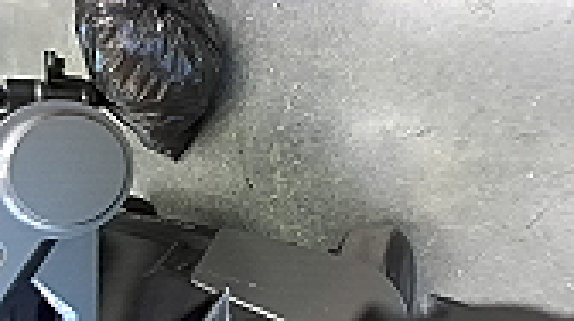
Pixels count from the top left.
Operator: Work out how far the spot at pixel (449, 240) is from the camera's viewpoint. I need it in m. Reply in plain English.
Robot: In this image, the depth of the spot at pixel (449, 240) is roughly 0.399 m.
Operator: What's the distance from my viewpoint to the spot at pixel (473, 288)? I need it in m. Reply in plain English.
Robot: The distance between the lens and the spot at pixel (473, 288) is 0.385 m.
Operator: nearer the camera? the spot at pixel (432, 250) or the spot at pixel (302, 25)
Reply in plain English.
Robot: Looking at the spot at pixel (432, 250) and the spot at pixel (302, 25), what sits nearer the lens is the spot at pixel (432, 250).
